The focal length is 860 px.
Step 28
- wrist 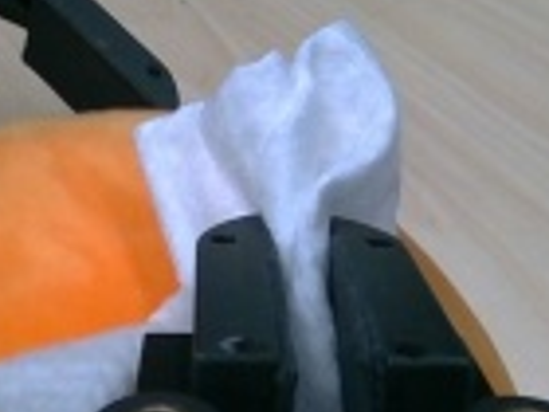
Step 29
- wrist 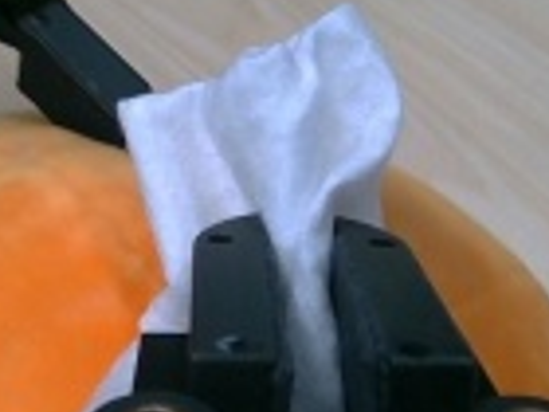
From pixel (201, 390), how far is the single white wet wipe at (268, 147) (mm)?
around 49 mm
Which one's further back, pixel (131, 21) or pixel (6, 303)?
pixel (131, 21)
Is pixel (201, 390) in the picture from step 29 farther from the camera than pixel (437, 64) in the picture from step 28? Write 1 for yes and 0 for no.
0
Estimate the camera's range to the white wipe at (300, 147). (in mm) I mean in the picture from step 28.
around 127 mm
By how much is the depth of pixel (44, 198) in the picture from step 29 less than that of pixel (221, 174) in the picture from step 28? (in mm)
21 mm
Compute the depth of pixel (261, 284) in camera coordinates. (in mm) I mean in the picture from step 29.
around 85 mm
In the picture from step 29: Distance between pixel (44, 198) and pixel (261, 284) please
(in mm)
around 42 mm
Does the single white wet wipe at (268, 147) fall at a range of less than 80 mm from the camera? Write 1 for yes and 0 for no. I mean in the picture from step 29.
0
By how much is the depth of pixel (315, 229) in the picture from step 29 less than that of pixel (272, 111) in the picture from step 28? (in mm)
31 mm
